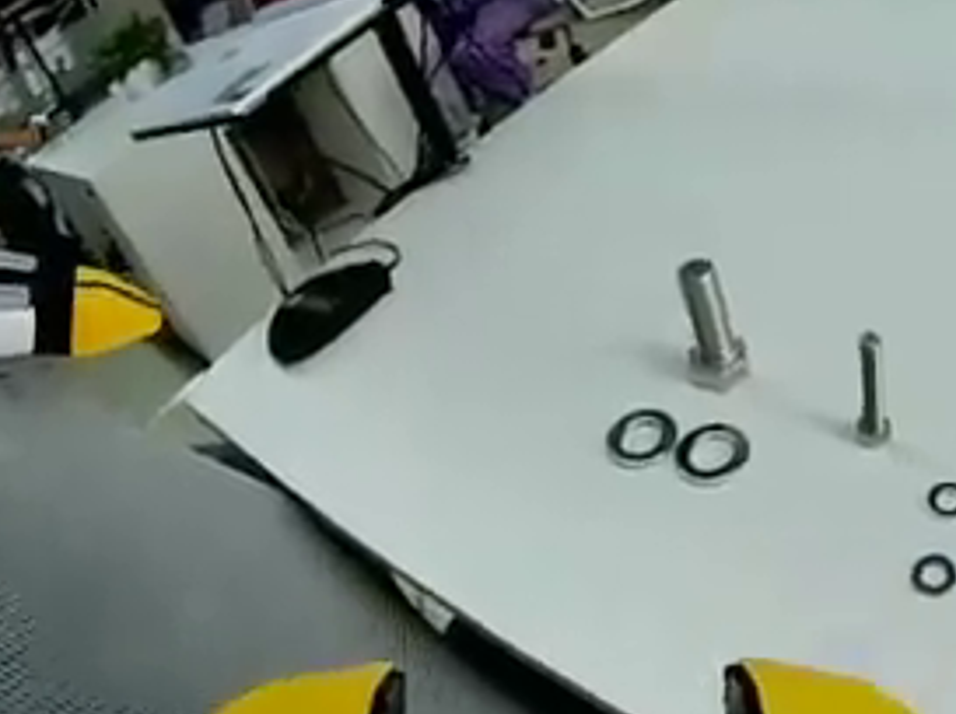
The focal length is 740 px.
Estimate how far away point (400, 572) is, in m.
0.355
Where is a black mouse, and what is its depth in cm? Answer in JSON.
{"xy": [337, 295], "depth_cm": 54.7}
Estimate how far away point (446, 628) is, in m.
0.341
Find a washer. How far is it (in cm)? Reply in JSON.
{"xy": [705, 435], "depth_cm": 35.4}
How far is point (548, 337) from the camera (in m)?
0.460
